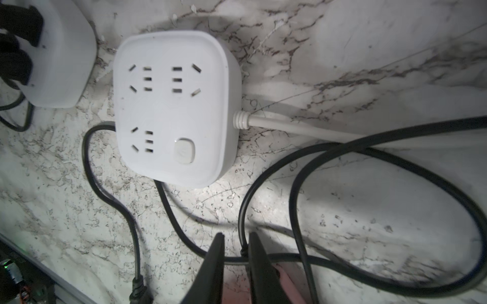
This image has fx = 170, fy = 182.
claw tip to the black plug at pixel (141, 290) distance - 16.6 centimeters
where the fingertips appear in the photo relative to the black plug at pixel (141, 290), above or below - above
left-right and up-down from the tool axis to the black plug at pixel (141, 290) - left by 10.5 centimeters, down by 12.4 centimeters
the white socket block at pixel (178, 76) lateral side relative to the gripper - left
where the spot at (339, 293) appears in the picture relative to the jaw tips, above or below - below
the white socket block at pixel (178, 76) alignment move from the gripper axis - left by 4.0 centimeters, up by 7.7 centimeters
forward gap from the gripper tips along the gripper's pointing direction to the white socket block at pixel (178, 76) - 5.7 centimeters
